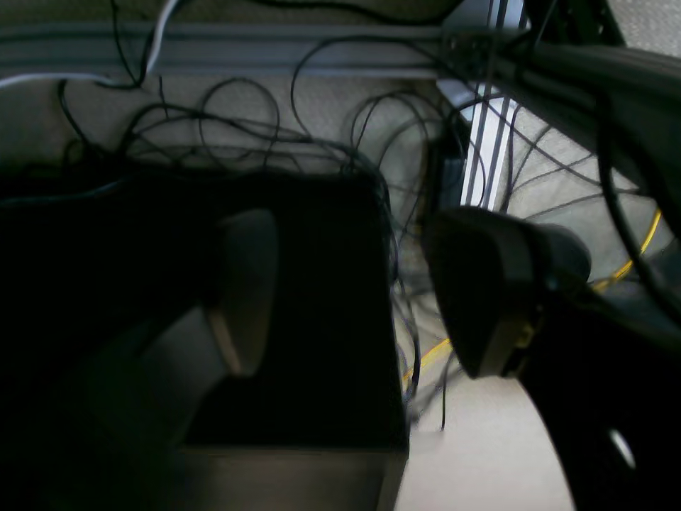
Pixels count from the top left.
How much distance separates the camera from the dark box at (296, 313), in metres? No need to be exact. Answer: I'd estimate 0.36 metres.
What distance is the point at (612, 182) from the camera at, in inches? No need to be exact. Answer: 9 inches.
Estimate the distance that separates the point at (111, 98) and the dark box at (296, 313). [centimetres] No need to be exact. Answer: Roughly 50 centimetres.
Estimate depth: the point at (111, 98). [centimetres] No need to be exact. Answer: The camera is 62 centimetres from the point at (111, 98).
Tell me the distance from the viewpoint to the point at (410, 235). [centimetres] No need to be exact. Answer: Looks like 69 centimetres.
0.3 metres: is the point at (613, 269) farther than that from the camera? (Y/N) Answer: Y
